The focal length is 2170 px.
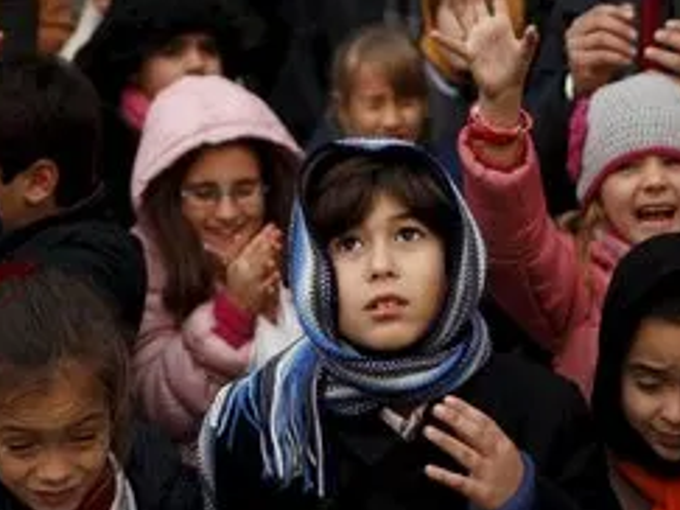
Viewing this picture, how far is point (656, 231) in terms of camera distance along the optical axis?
4175 mm

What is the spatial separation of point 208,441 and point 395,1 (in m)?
2.84

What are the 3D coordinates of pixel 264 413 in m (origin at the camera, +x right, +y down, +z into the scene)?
(-0.12, 0.25, 3.45)

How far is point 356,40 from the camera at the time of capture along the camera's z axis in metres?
5.24

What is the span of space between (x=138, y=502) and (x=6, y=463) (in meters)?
0.24

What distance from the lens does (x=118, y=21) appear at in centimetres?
554

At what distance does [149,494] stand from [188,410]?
814mm

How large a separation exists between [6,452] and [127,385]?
0.25m

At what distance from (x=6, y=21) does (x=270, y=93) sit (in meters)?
1.23

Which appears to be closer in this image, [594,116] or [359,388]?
[359,388]

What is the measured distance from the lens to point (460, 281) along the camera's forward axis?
136 inches

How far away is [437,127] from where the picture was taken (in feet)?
18.5

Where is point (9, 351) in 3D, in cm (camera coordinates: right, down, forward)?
(-53, 16, 350)

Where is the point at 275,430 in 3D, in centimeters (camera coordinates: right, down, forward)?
(-10, 27, 341)

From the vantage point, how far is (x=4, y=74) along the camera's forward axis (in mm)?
4508

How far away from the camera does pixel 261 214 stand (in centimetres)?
479

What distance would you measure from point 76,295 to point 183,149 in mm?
1126

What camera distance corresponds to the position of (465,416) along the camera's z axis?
3221 millimetres

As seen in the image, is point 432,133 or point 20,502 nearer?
point 20,502

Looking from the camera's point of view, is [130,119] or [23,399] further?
[130,119]

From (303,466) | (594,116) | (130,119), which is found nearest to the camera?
(303,466)

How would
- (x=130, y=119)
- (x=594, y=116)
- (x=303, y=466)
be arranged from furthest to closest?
(x=130, y=119) → (x=594, y=116) → (x=303, y=466)

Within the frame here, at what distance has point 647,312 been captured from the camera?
11.8ft
